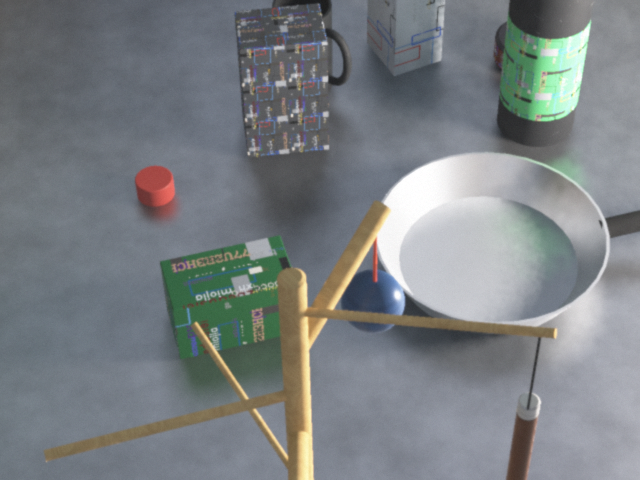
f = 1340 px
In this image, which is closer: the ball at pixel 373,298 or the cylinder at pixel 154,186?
ball
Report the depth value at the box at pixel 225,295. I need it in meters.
1.28
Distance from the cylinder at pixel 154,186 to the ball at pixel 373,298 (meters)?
0.63
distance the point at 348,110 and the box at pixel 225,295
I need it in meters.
0.38
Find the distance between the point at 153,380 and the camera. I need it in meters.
1.31
